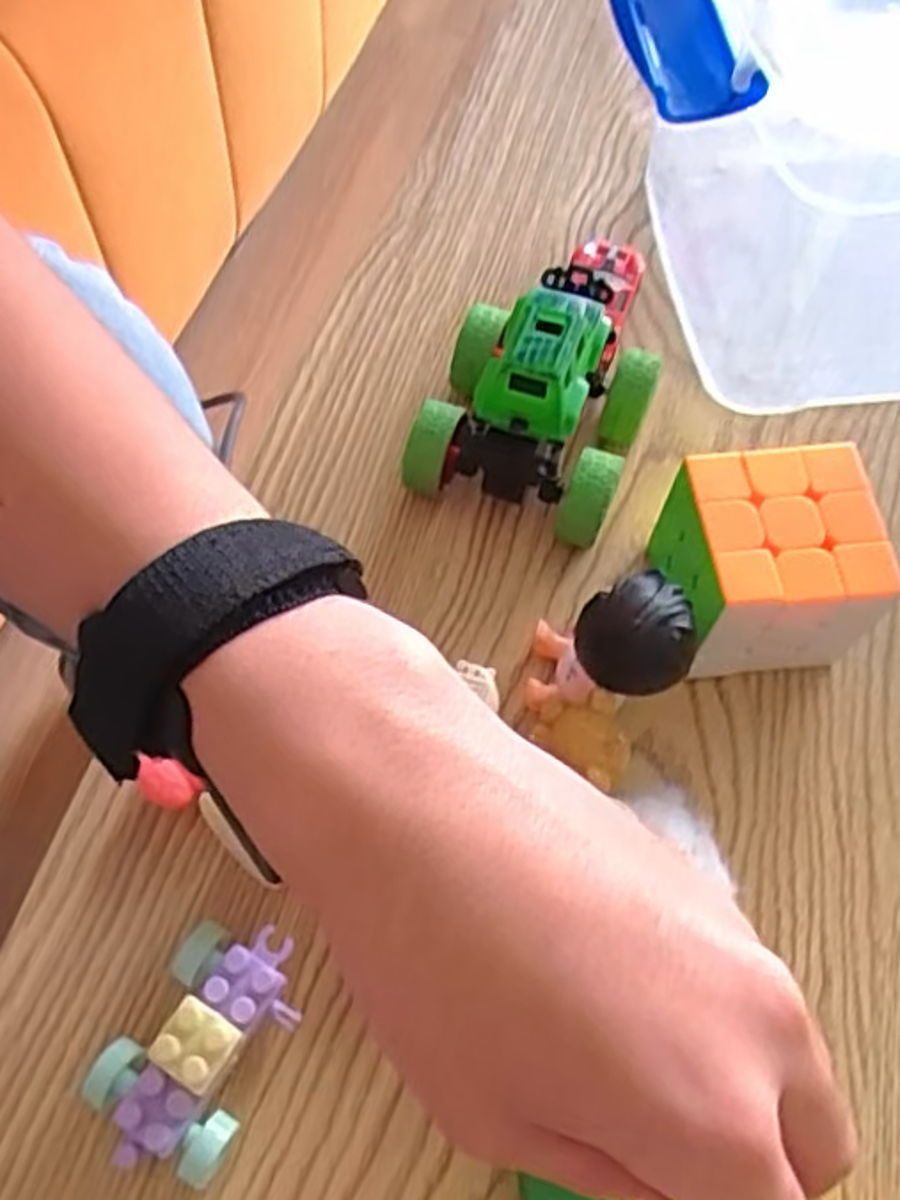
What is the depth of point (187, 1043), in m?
0.27
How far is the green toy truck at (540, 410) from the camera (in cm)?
36.1
